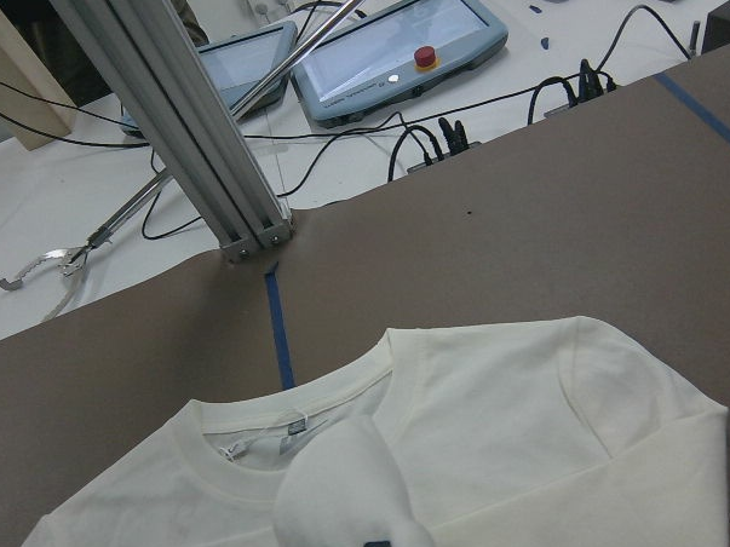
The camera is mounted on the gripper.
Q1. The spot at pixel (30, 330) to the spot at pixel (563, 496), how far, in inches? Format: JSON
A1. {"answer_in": 16.1}

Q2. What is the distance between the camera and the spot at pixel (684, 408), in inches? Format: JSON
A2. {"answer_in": 14.7}

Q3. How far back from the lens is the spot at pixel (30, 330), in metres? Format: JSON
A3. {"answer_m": 0.442}

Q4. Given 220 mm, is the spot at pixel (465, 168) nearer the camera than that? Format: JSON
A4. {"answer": false}

